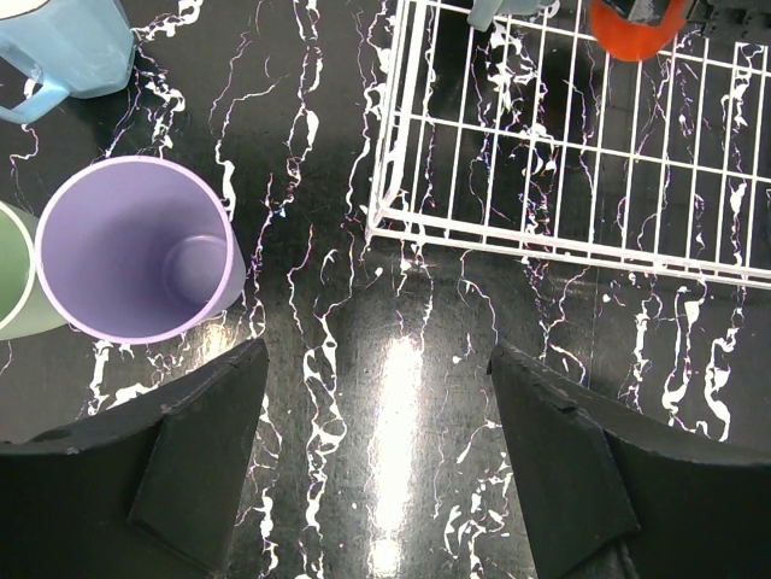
Question: From the camera's view, to sweep the green cup at pixel (28,313) away from the gripper, do you sweep to the left?
Answer: yes

Question: Which side of the frame should the arm head for if it wants to touch the purple cup at pixel (140,259): left or right?
Answer: left

